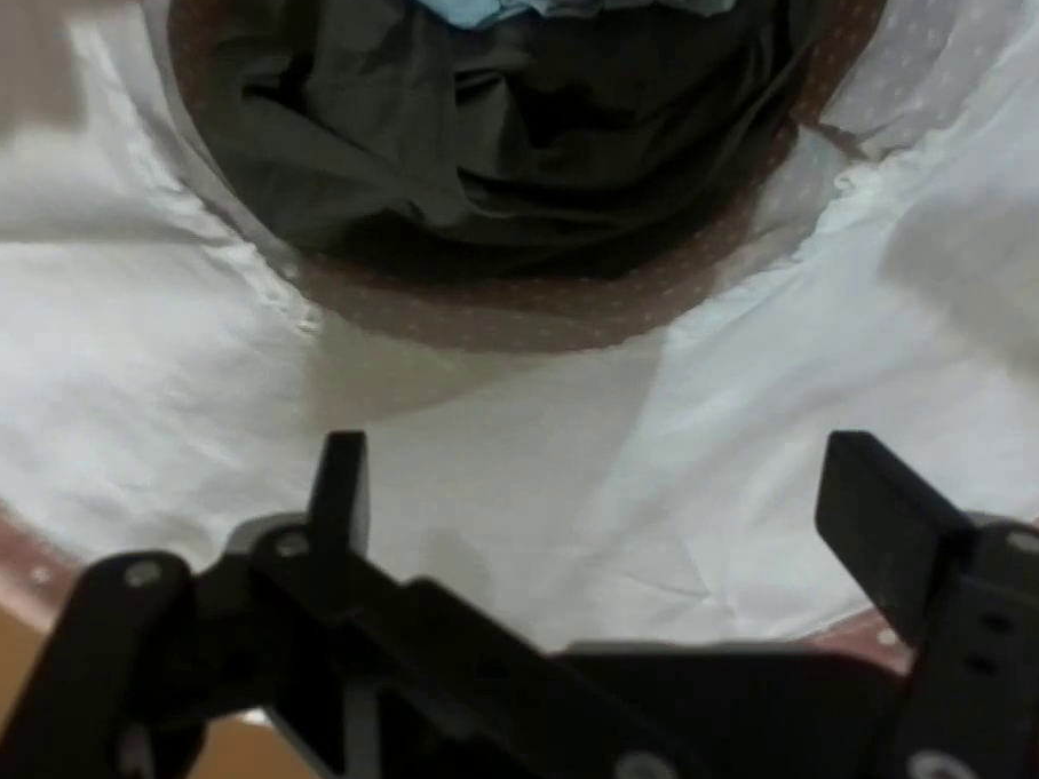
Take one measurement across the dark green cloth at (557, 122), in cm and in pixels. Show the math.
True size ≈ 27.7 cm
Edge pixels: (198, 122), (779, 122)
Size in the image = 779 - 198 = 581 px
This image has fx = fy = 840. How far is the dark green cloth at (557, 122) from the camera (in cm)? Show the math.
Distance = focal length * true size / size in the image = 840 * 27.7 / 581 = 40.0 cm
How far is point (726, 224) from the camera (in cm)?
40.6
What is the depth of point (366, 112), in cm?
36.9
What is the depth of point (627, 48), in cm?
38.8
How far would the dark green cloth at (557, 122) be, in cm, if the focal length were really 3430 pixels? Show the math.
Distance = focal length * true size / size in the image = 3430 * 27.7 / 581 = 163.5 cm
